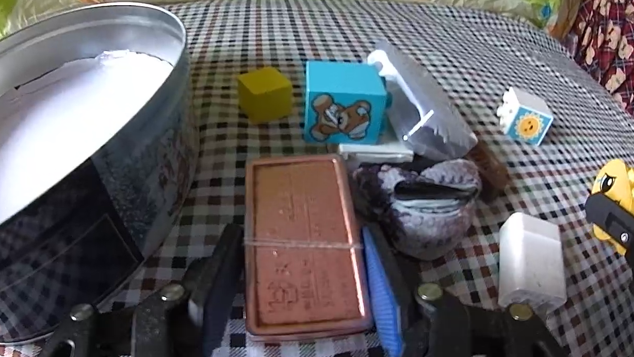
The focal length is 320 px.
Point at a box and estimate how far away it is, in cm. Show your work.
Position in the image: (295, 192)
Edges: (245, 249), (359, 244)
Size in pixels = √((359 - 245)² + (249 - 244)²) = 114 px
Physical size ≈ 4.0 cm
Depth = focal length · physical size / size in pixels = 320 · 4.0 / 114 = 11.2 cm
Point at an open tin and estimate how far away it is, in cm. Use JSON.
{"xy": [53, 213], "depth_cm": 7.7}
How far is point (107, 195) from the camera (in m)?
0.098
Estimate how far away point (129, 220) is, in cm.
11.3
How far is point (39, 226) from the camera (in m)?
0.073
